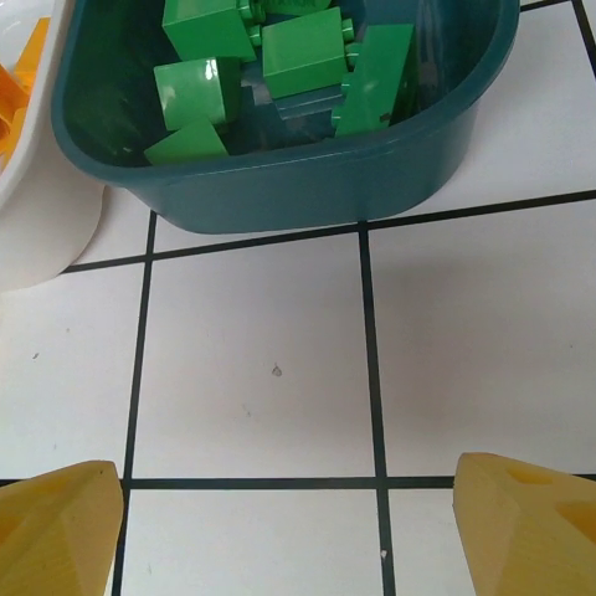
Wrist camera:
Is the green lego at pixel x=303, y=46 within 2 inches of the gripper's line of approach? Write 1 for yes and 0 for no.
0
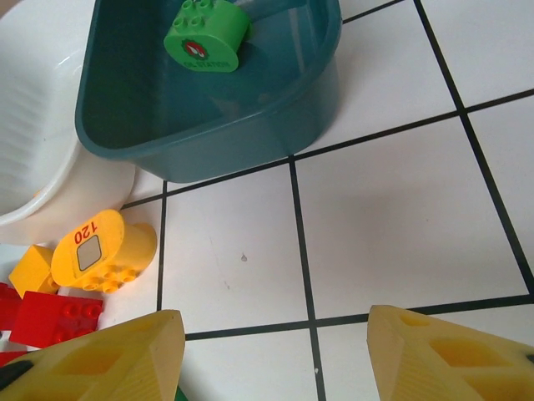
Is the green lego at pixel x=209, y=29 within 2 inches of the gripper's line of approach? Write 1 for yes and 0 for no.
0
